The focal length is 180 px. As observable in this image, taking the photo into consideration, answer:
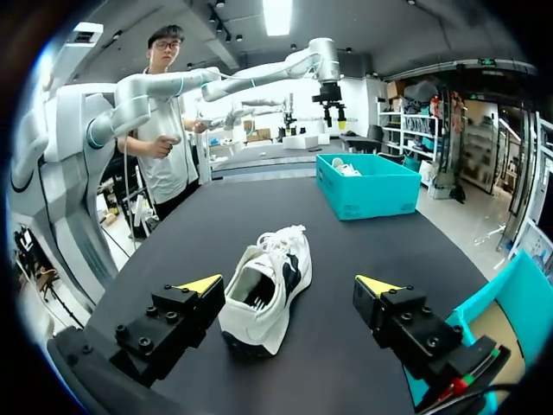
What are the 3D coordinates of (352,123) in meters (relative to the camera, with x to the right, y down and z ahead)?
(1.607, -2.324, 4.126)

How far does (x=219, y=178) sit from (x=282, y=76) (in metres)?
0.996

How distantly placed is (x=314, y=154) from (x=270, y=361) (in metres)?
1.660

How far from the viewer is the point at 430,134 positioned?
7.522 feet

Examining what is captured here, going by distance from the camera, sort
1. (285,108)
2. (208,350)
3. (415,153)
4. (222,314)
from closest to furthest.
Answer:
(222,314) → (208,350) → (285,108) → (415,153)

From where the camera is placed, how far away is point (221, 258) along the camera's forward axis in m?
0.407

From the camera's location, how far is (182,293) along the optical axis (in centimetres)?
7.1

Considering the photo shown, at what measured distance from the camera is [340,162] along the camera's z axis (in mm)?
750

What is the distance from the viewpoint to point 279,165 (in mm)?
1351

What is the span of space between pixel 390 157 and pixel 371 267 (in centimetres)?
140.2

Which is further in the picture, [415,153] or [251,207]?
[415,153]

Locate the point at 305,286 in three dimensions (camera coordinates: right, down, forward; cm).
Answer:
(2.8, 13.7, 31.6)

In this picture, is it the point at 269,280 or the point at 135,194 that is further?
the point at 135,194

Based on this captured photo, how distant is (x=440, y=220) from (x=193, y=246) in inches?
103.22

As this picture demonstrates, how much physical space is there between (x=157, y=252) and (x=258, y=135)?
4.409 m

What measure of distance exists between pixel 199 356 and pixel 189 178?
0.920 meters

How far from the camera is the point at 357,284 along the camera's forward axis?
10.5 centimetres

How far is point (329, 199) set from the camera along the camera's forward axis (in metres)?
0.635

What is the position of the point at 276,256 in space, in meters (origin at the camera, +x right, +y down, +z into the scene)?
(-0.021, 0.065, 0.266)

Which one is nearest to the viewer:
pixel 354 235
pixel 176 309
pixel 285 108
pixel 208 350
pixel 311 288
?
pixel 176 309

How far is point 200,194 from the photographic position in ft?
2.778

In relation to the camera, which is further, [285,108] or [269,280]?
[285,108]

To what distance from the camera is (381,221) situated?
1.679ft
